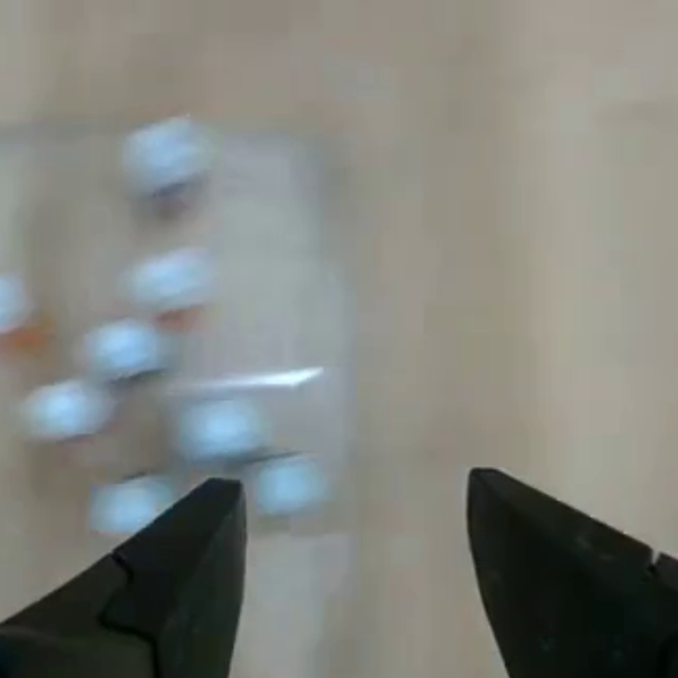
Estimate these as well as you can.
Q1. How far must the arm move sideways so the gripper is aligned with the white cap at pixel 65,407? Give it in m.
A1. Best guess: 0.091 m left.

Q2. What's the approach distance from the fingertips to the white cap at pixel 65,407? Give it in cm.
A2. The white cap at pixel 65,407: 12.2 cm.

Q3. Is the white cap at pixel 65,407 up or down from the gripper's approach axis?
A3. Shift down.

